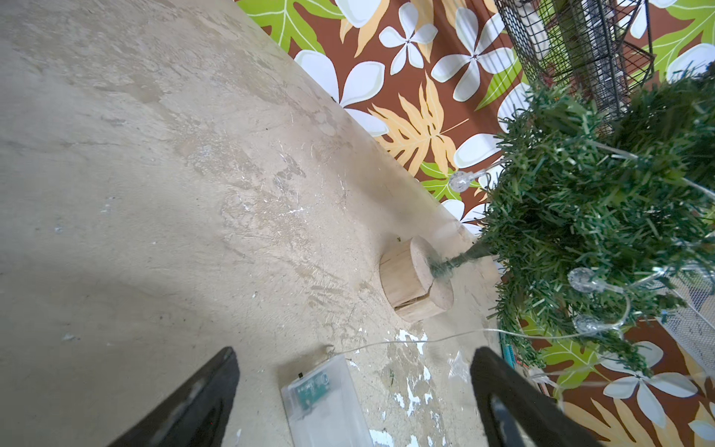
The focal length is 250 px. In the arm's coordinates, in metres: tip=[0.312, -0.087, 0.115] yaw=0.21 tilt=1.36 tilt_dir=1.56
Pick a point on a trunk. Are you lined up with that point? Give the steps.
Trunk: pixel (480, 250)
Going straight down, the gripper lands at: (231, 409)
Offset right in the image ≈ 0.177 m
Offset up in the image ≈ 0.144 m
Image right, in the arm's axes = (cos(yaw), sin(yaw)) = (cos(0.21), sin(0.21)) = (0.978, 0.208)
Image up, in the arm's axes = (-sin(yaw), cos(yaw)) = (-0.208, 0.978)
Move = offset right · image right + offset up · image up = 0.177 · (0.978, 0.208) + 0.144 · (-0.208, 0.978) = (0.143, 0.178) m
Goal = tip + move = (0.312, -0.087) + (0.143, 0.178) = (0.455, 0.091) m
Distance to move = √(0.143² + 0.178²) = 0.228 m
Lined up (within 0.02 m)? 0.228 ≥ 0.02, so no
